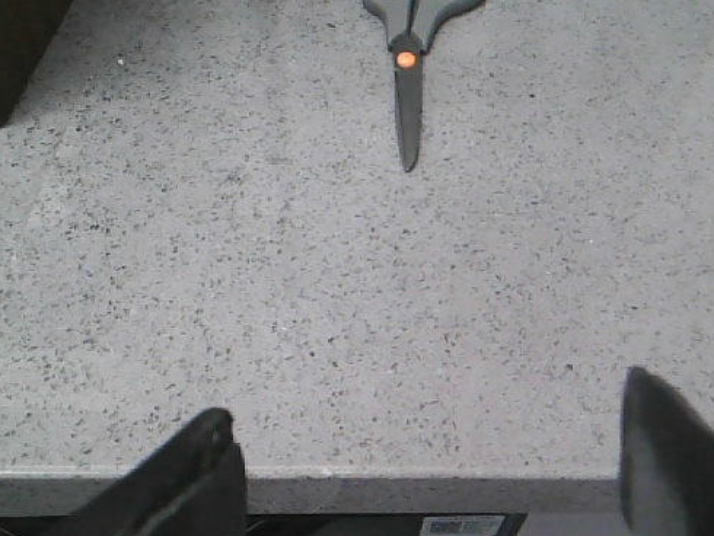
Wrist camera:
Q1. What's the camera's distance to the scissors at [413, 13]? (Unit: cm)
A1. The camera is 42.9 cm from the scissors at [413, 13].

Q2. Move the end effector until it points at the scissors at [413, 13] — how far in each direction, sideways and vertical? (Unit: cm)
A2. Just 1.1 cm left and 5.7 cm up.

